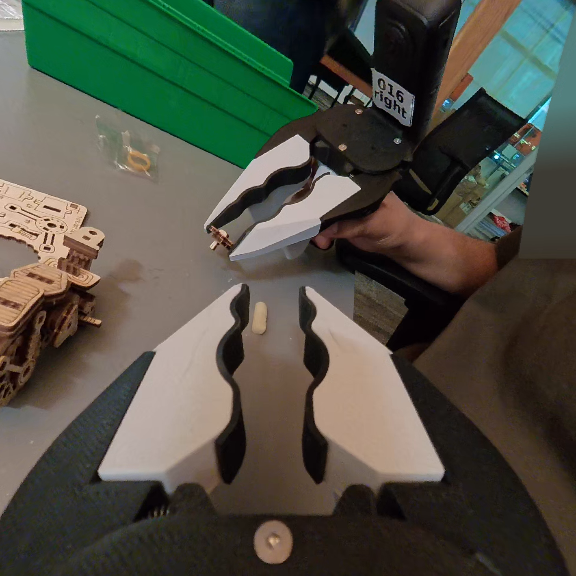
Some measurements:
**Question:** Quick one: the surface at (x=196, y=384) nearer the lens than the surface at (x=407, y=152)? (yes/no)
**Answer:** Yes.

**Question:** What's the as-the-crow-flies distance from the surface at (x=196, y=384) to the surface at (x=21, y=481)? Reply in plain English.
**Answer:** My estimate is 9.7 centimeters.

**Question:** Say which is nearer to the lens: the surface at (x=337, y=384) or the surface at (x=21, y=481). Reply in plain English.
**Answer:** The surface at (x=337, y=384) is nearer the lens.

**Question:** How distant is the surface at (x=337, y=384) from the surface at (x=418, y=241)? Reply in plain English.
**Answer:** My estimate is 29.9 centimeters.

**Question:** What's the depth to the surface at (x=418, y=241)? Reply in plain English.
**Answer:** Maybe 34.6 centimeters.

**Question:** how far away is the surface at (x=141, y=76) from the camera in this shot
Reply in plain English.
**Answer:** 34.4 centimeters.

